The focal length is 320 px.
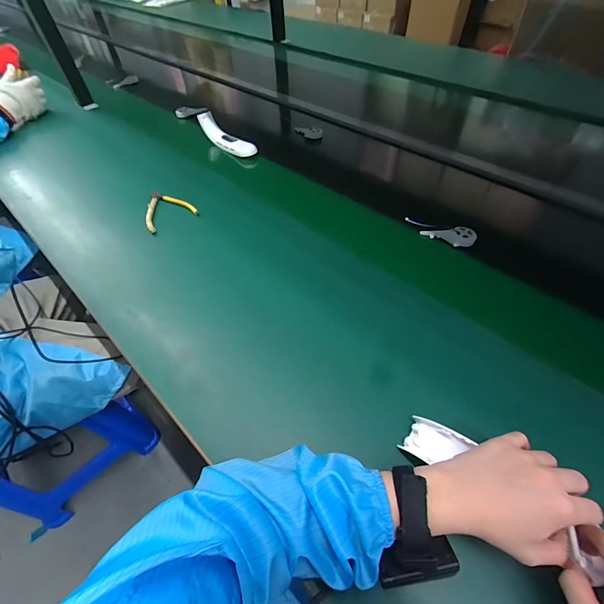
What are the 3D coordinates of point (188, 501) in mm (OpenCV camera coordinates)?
(-90, 159, 257)

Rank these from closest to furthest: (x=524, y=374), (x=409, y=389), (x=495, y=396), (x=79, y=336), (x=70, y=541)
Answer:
1. (x=524, y=374)
2. (x=495, y=396)
3. (x=409, y=389)
4. (x=79, y=336)
5. (x=70, y=541)

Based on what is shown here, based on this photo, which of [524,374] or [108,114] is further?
[108,114]

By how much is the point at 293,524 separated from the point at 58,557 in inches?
45.72

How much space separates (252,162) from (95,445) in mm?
956

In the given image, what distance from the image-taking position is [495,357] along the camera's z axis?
473 mm

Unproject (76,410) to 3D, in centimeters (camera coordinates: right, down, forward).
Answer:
(-52.1, 25.0, 74.3)

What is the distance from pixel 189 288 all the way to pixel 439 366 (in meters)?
0.513

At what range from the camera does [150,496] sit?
1.063m

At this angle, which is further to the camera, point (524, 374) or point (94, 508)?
point (94, 508)

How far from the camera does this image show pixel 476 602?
290 millimetres

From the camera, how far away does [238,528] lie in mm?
263

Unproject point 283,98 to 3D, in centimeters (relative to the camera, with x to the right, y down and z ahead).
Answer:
(-9.5, -106.7, 169.0)

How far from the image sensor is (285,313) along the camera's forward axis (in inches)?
27.51

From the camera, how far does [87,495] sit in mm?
1051

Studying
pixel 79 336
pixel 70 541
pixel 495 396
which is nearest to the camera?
pixel 495 396

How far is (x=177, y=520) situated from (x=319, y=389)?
0.484 meters

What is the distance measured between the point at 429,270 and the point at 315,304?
9.76 inches

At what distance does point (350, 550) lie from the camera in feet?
0.840

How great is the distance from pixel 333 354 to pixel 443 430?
350 mm

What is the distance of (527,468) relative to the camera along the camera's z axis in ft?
0.903

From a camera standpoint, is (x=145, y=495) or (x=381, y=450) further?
(x=145, y=495)

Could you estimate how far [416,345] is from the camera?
578 mm
